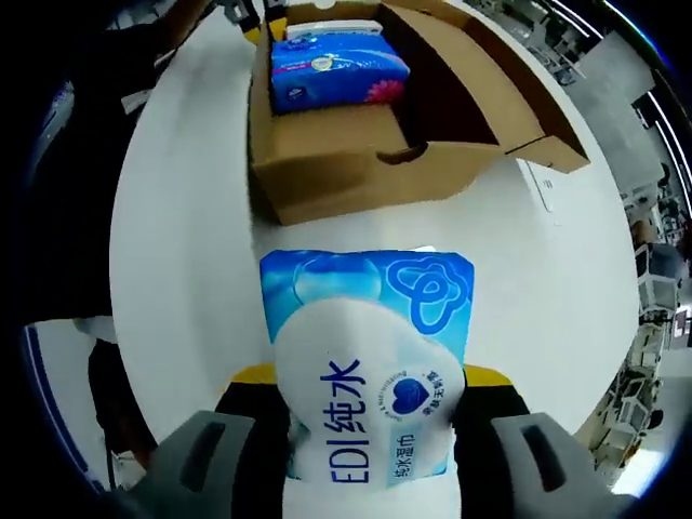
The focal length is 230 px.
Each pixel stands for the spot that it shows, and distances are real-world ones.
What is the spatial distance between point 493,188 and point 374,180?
17.0cm

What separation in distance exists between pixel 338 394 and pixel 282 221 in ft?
0.438

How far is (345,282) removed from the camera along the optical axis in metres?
0.078

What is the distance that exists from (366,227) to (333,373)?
0.139 meters

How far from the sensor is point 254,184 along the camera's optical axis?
18.5cm

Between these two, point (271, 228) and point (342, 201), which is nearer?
point (342, 201)

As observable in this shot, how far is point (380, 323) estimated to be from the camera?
73 millimetres

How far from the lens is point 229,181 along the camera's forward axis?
0.182 m

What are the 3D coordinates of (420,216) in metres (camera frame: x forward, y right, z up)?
(0.200, 0.052, 0.043)

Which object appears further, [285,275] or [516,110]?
[516,110]

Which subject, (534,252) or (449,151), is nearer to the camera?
(449,151)

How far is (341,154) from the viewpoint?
9.8cm

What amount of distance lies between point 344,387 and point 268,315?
0.126 ft

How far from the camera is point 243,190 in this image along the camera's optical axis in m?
0.183

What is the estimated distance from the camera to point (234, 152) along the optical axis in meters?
0.186

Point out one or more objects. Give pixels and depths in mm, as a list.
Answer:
- wet-wipe pack [369, 373]: 70 mm
- shoe box [346, 180]: 126 mm

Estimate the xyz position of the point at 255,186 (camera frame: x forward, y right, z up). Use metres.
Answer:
(0.185, -0.099, 0.072)

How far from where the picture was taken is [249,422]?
55 mm
